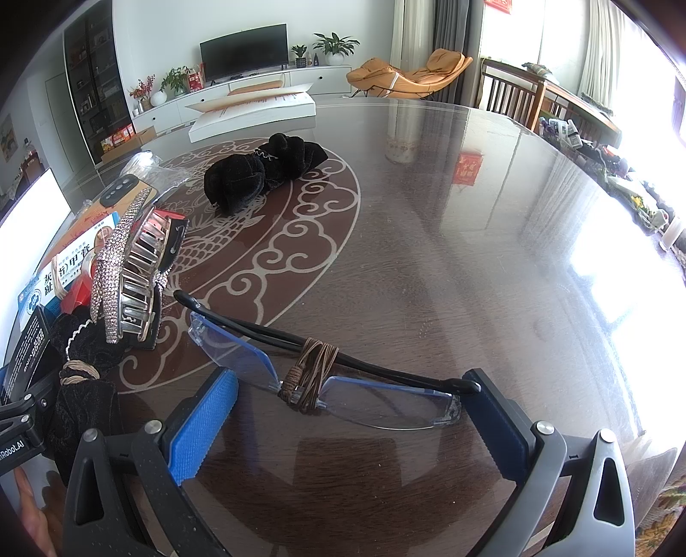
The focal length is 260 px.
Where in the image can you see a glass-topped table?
(450, 222)

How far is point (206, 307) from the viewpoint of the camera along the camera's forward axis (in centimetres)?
12.9

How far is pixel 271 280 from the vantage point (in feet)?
0.495

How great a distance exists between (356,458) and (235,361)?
0.242ft

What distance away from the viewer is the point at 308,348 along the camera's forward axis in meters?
0.121

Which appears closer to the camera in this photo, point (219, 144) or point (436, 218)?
point (436, 218)

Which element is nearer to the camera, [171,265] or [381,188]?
[171,265]

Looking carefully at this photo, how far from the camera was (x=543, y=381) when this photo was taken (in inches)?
4.34

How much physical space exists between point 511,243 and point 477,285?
0.063m

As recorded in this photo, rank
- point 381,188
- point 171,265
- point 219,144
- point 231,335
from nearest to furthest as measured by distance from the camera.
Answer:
point 231,335
point 171,265
point 381,188
point 219,144

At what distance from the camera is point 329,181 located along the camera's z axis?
0.710 ft

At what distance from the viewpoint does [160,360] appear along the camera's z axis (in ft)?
0.387

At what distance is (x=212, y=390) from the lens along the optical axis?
0.088 meters

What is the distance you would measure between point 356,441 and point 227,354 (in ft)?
0.249

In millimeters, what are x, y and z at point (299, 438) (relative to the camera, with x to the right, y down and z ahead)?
(-21, 63, 100)

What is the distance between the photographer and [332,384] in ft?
0.379

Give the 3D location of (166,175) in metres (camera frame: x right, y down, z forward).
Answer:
(-0.205, -0.133, 0.229)

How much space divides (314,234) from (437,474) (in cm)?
15.7
